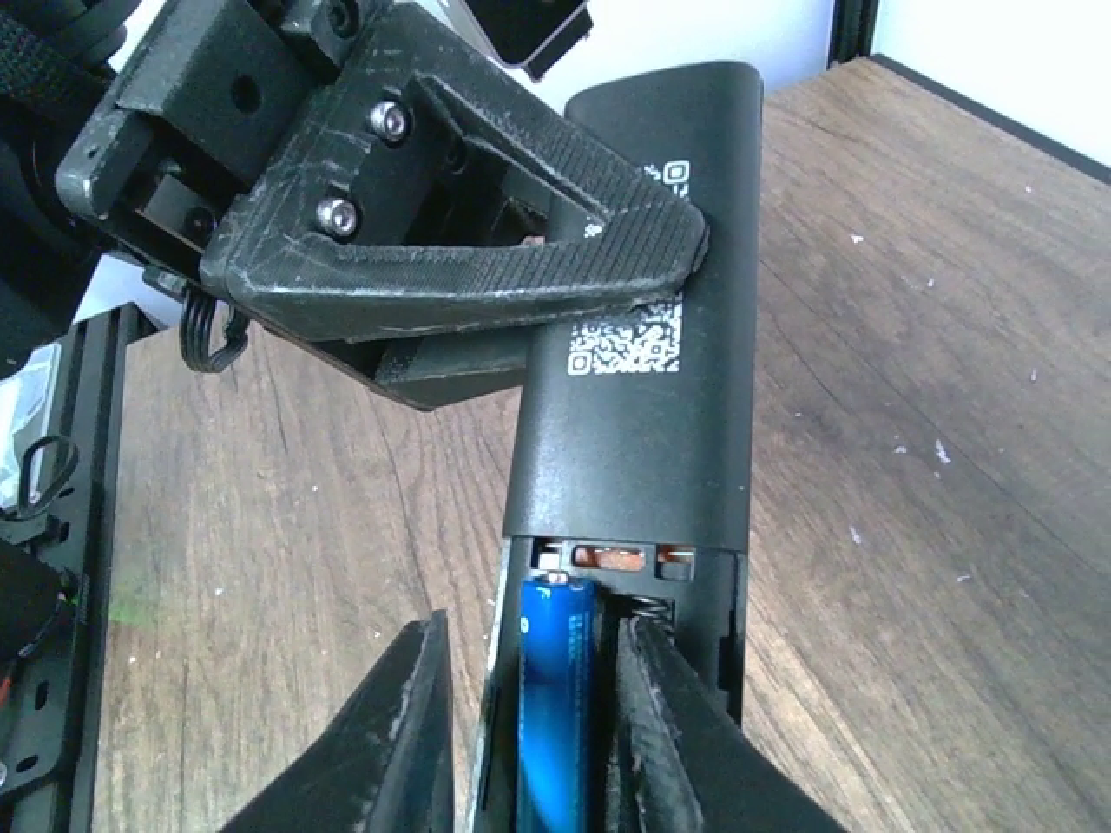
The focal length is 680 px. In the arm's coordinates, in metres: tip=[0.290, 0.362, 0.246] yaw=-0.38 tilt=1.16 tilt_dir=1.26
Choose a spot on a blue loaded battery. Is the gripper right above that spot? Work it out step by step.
Blue loaded battery: at (556, 696)
Where the gripper would land: (563, 660)
Offset right in the picture ≈ -0.001 m
Offset up in the picture ≈ -0.005 m
Picture right, in the arm's axes = (cos(yaw), sin(yaw)) = (cos(-0.38), sin(-0.38)) = (0.929, -0.371)
Picture up, in the arm's axes = (-sin(yaw), cos(yaw)) = (0.371, 0.929)
Move = offset right × picture right + offset up × picture up = -0.001 × (0.929, -0.371) + (-0.005) × (0.371, 0.929) = (-0.003, -0.004) m
Target = tip + move = (0.290, 0.362) + (-0.003, -0.004) = (0.287, 0.358) m
Distance to move = √((-0.003)² + (-0.004)²) = 0.005 m
Lined up (within 0.02 m)? 0.005 < 0.02, so yes
